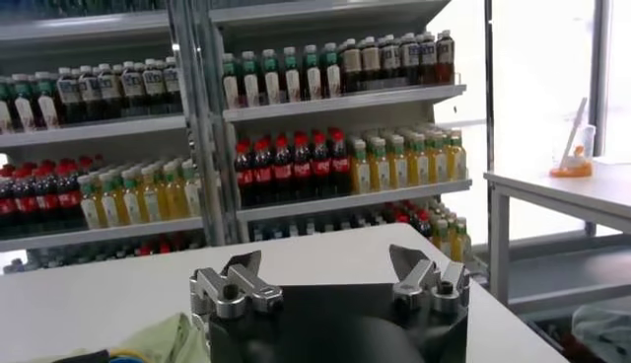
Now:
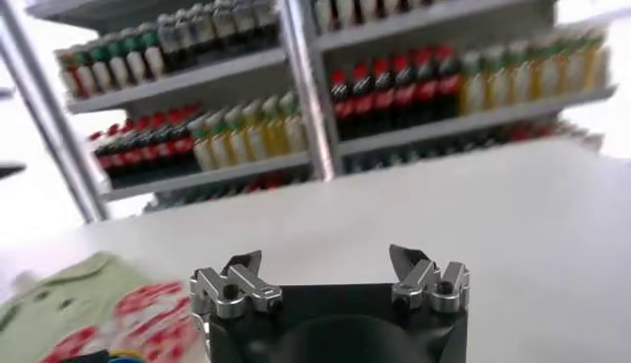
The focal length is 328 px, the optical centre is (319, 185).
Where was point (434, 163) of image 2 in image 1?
[298, 240]
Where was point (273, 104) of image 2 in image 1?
[175, 166]
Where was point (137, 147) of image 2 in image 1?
[11, 196]
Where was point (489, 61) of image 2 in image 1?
[376, 147]
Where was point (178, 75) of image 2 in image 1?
[74, 127]
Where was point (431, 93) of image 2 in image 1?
[326, 170]
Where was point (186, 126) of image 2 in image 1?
[76, 179]
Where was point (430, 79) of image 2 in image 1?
[325, 158]
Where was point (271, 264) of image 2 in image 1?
[88, 345]
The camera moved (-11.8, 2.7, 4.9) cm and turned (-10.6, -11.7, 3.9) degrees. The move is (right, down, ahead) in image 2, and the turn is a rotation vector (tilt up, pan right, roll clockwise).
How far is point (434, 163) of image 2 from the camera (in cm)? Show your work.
In image 1: (298, 240)
Lens distortion: small
Without the rotation = (298, 240) rotated by (10.6, 11.7, -3.9) degrees = (367, 178)
Parallax in x = 367 - 434 = -67 px
Pixels from centre = 367 - 319 = 48 px
Depth = (focal length * move right - pixels from centre * move ahead) / parallax = (328 * (-11.8) - 48 * 4.9) / (-67) = (-3870.4 - 235.2) / (-67) = -4105.6 / (-67) = 61.3 cm
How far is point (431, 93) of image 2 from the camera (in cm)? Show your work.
In image 1: (326, 170)
Lens distortion: small
Without the rotation = (326, 170) rotated by (10.6, 11.7, -3.9) degrees = (392, 104)
Parallax in x = 392 - 431 = -39 px
Pixels from centre = 392 - 319 = 73 px
Depth = (focal length * move right - pixels from centre * move ahead) / parallax = (328 * (-11.8) - 73 * 4.9) / (-39) = (-3870.4 - 357.7) / (-39) = -4228.1 / (-39) = 108.4 cm
